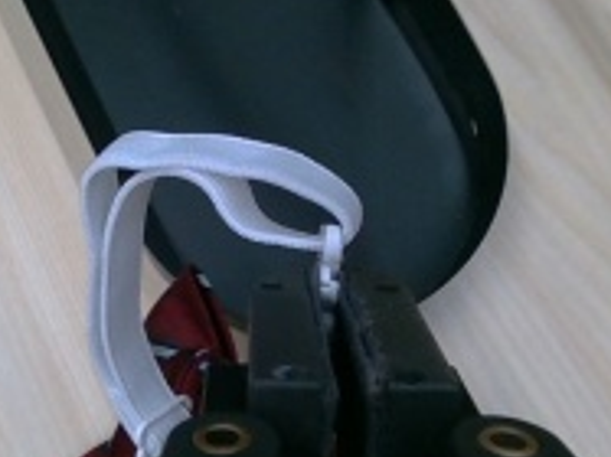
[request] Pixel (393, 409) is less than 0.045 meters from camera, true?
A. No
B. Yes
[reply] A
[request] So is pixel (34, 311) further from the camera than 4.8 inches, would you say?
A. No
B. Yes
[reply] B
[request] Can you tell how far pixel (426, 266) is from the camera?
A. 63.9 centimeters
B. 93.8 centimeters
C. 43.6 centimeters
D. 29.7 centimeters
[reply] D
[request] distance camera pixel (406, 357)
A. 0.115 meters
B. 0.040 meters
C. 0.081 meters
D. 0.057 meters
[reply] C
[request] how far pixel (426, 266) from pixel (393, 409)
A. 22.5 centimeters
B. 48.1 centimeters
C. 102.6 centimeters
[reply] A
